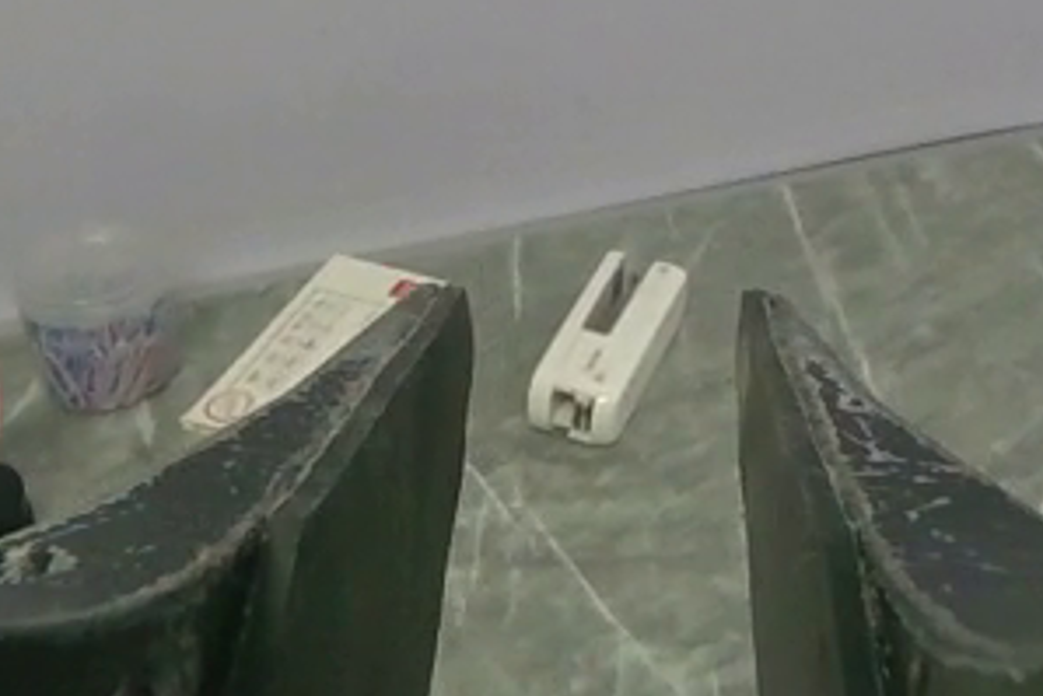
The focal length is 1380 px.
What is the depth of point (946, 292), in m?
0.655
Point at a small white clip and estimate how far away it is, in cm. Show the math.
Pixel: (586, 386)
Opposite edges: (563, 325), (650, 370)
Apparent size = sqrt((650 - 563)**2 + (370 - 325)**2) = 98 px
Real size ~ 4.2 cm
Depth = focal length * real size / apparent size = 1380 * 4.2 / 98 = 59.1 cm
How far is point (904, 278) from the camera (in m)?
0.661
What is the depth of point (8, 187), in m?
0.586
